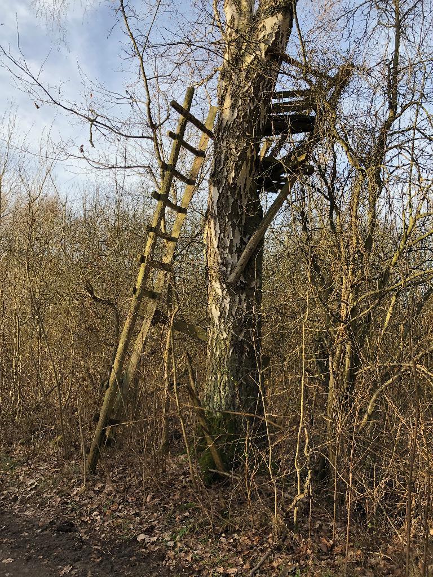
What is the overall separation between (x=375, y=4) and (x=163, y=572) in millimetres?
6539

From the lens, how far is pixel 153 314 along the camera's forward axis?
213 inches

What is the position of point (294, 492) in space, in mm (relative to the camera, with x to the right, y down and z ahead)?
(748, 1965, 4555)

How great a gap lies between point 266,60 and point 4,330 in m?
5.45

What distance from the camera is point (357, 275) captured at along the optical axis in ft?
12.9

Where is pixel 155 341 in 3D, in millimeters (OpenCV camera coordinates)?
(-816, 717, 6355)

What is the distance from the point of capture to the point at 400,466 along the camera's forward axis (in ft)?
11.4

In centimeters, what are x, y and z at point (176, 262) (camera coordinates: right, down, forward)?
(-46, -30, 545)

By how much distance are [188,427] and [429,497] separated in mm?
4130

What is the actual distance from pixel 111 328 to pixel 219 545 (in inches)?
148

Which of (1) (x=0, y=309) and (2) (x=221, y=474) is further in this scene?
(1) (x=0, y=309)

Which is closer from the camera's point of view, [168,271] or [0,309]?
[168,271]

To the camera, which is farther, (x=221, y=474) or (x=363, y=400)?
(x=221, y=474)

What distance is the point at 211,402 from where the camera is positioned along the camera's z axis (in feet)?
16.7

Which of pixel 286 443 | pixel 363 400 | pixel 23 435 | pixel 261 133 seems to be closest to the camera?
pixel 363 400

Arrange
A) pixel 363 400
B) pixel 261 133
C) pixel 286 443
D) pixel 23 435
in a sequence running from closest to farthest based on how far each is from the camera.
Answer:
pixel 363 400, pixel 286 443, pixel 261 133, pixel 23 435

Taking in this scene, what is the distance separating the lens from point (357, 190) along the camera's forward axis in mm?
3811

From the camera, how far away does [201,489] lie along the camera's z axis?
4.63m

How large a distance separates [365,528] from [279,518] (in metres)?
0.75

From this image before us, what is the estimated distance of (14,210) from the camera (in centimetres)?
894

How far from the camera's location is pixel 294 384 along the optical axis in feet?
16.2

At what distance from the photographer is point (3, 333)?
727cm

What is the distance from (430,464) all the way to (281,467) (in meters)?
1.44
